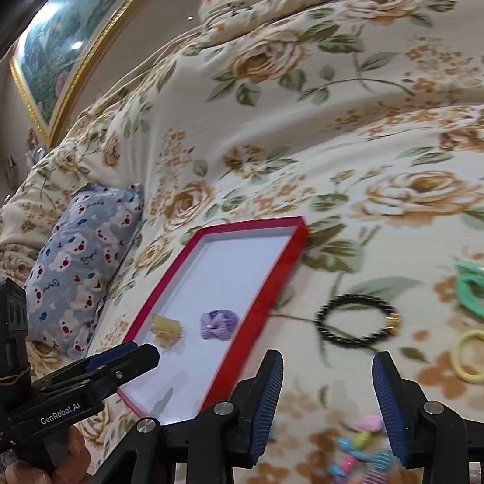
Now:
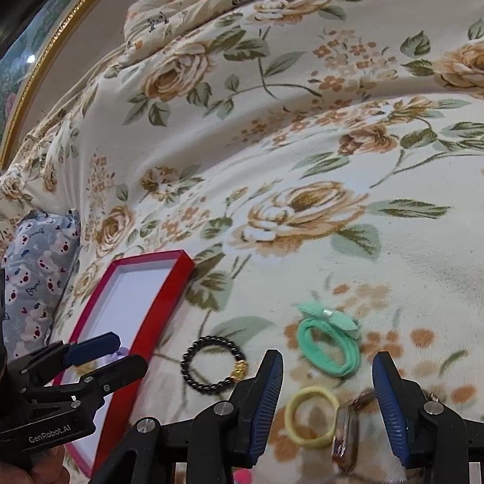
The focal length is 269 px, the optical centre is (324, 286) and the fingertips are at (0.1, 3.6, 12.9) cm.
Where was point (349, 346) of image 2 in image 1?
out of view
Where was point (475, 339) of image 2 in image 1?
out of view
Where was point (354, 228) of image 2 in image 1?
[480, 209]
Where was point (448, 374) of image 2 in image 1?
out of view
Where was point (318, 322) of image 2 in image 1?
[475, 277]
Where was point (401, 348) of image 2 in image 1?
out of view
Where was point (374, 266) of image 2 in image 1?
out of view
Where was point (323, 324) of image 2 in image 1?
[479, 278]
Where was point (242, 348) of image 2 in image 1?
[392, 304]
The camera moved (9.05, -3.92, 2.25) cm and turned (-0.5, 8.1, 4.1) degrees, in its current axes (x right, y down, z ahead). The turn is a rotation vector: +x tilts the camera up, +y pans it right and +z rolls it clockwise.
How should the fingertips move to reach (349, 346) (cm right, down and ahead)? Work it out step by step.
In image 1: out of view, so can't triangulate
Depth: about 16.3 cm
Right of the camera = (x - centre x) * depth / focal length = (349 - 324) * 16.3 / 269 = 1.5 cm
Down from the camera = (y - centre y) * depth / focal length = (346 - 286) * 16.3 / 269 = 3.6 cm
From the fingertips = (right, down, depth) - fingertips = (1.5, 3.6, 16.3) - (0.1, 3.6, 12.9) = (1.4, 0.0, 3.4) cm
Between the fingers? no
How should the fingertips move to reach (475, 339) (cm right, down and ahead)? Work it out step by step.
In image 1: out of view, so can't triangulate
Depth: about 14.2 cm
Right of the camera: about 9.1 cm
Down from the camera: about 3.2 cm
From the fingertips = (right, down, depth) - fingertips = (9.1, 3.2, 14.2) - (0.1, 3.6, 12.9) = (9.0, -0.4, 1.3) cm
Between the fingers? no
